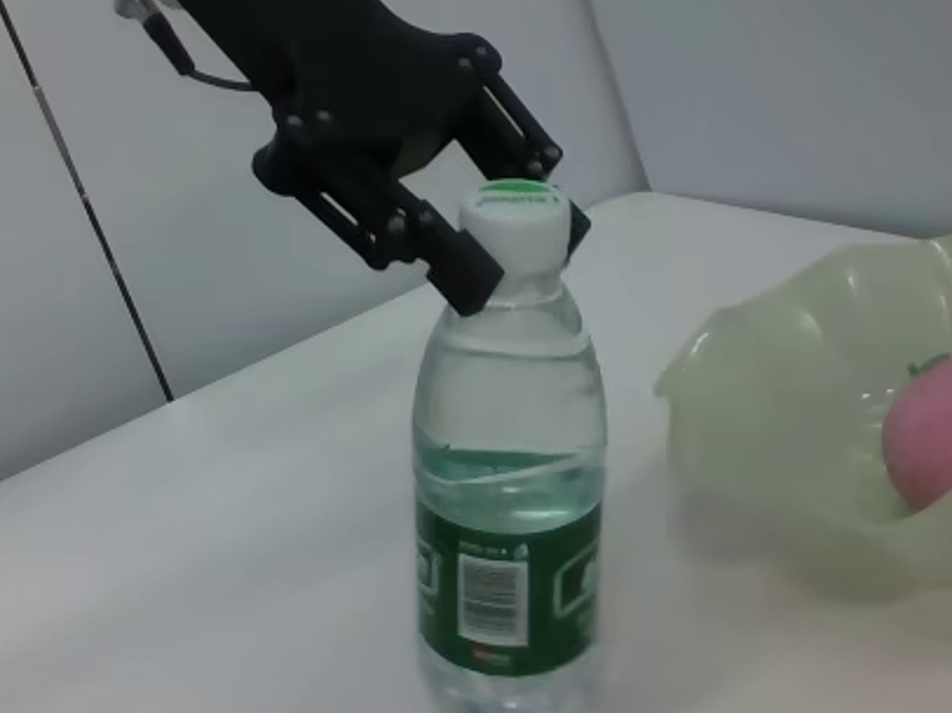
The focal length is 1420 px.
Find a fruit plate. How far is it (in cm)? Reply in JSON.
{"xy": [784, 383], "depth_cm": 57.1}
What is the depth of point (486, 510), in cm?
41.8
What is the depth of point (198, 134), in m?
0.90
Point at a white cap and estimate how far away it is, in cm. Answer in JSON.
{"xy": [519, 219], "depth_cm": 40.3}
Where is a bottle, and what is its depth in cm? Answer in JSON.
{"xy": [510, 411], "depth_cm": 41.3}
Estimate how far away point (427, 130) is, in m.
0.41
